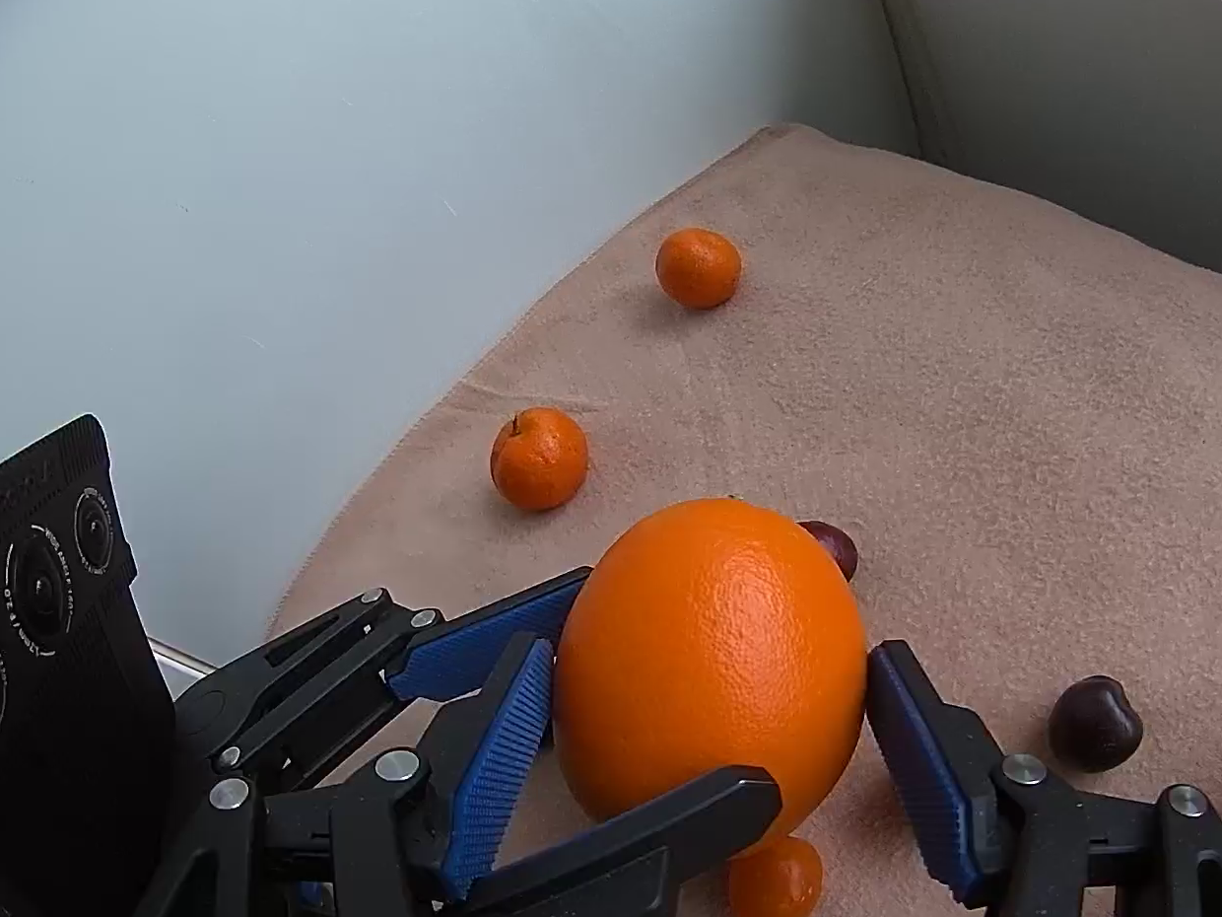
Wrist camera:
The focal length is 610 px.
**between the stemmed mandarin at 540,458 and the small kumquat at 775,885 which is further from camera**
the stemmed mandarin

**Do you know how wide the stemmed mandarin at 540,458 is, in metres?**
0.042 m

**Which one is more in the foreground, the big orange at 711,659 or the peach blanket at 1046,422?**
the big orange

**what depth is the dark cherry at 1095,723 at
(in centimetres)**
11.4 cm

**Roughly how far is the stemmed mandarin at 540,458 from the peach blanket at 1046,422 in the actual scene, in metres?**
0.179 m

